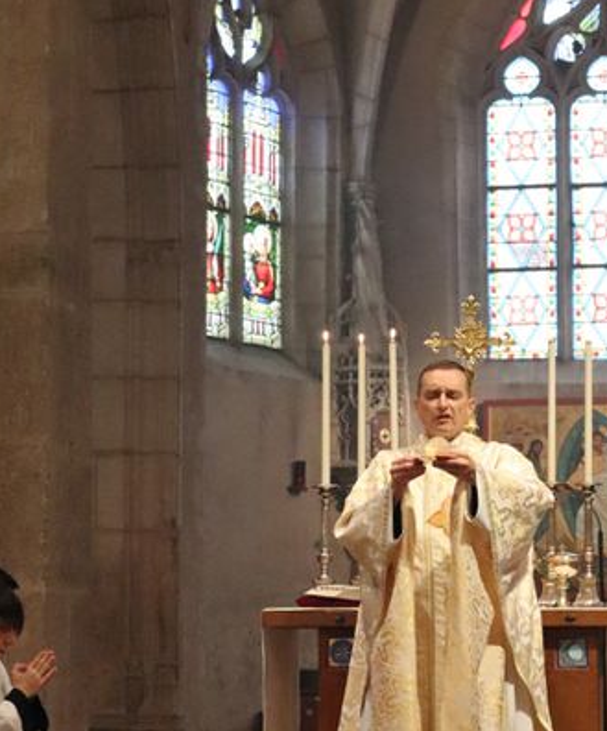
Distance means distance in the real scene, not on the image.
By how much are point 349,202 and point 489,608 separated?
11.4 meters

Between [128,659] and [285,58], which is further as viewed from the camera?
[285,58]

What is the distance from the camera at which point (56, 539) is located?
31.7 ft

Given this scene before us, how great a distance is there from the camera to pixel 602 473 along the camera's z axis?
18707mm

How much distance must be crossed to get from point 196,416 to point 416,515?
727cm

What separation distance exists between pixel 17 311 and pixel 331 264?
919 cm

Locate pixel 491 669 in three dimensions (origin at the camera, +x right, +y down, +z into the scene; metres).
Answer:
(0.69, 1.11, 7.60)

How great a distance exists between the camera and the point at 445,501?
7840 mm

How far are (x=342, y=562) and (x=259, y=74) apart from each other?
433 centimetres

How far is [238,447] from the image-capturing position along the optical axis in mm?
17494

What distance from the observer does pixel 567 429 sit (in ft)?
62.7

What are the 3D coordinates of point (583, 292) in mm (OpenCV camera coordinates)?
(2622, -683, 19618)

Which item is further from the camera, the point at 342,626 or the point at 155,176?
the point at 155,176

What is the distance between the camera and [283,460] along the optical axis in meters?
18.1

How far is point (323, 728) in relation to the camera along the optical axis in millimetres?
8040

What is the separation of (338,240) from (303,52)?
1684mm

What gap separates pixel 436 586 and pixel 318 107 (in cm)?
1165

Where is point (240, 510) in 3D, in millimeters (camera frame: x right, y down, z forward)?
(-521, 1203, 17453)

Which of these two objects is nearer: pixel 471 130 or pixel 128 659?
pixel 128 659

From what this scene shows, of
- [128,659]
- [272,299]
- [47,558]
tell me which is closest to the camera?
[47,558]

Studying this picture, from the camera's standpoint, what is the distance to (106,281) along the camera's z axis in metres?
14.7

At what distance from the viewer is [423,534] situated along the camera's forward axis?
7.78 metres

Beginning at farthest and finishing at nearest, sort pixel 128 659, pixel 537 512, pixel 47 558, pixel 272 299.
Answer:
pixel 272 299 > pixel 128 659 > pixel 47 558 > pixel 537 512
